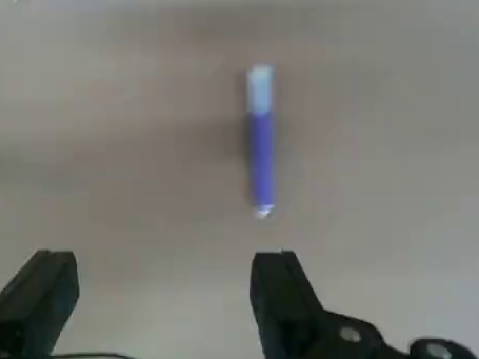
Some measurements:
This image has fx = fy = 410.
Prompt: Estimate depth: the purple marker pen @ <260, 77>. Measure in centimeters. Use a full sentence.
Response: The distance from the camera to the purple marker pen @ <260, 77> comes out to 32.8 centimetres.

